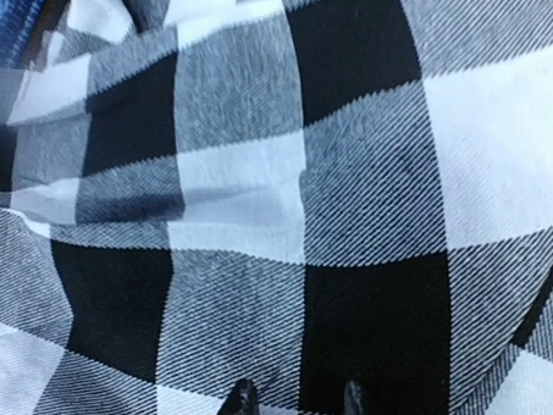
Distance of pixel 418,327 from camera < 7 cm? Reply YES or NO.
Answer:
NO.
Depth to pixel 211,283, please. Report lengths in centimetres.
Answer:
Roughly 10.9 cm.
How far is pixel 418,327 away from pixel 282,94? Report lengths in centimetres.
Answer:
Roughly 7.3 cm.
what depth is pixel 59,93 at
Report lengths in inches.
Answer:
Roughly 5.8 in.
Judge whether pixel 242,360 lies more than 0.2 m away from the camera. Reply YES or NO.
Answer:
NO.
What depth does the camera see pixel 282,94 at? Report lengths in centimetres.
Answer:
Roughly 11.7 cm.
